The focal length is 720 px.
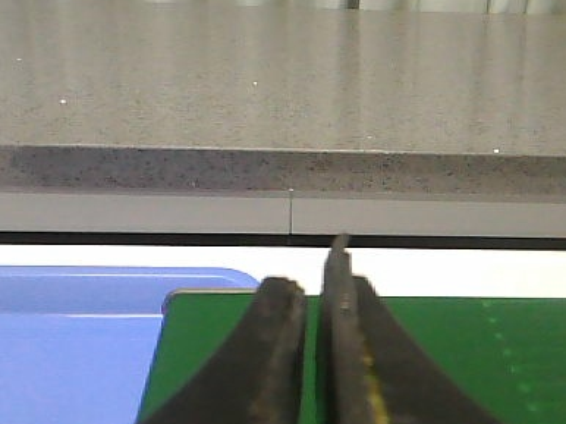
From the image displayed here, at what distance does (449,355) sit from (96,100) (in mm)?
453

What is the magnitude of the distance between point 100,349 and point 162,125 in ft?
0.73

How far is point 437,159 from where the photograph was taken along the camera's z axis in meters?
0.60

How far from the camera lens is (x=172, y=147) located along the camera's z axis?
606 millimetres

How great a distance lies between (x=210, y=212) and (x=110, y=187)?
8.7cm

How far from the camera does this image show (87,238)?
25.61 inches

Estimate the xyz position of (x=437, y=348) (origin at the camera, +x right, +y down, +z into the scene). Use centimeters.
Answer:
(8.9, 7.8, 41.6)

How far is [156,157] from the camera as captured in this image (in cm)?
61.0

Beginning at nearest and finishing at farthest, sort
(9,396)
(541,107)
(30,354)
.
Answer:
(9,396), (30,354), (541,107)

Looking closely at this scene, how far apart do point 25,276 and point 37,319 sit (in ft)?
0.11

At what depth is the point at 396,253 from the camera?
0.64 meters

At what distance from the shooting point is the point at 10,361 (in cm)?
50.3

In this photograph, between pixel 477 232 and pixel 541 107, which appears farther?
pixel 541 107

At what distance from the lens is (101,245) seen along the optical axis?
648 millimetres

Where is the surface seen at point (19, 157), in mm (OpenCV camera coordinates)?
(-218, -46, 611)

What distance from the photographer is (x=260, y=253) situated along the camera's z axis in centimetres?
64.1

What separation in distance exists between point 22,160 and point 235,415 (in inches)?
22.80

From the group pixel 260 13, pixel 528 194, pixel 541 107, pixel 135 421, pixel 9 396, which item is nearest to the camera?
pixel 135 421

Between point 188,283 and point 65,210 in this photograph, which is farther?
point 65,210

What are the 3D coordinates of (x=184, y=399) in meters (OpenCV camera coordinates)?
(-0.011, 0.020, 0.080)

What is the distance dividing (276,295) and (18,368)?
0.43m

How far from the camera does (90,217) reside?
0.64m

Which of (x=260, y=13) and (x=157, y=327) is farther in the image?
(x=260, y=13)
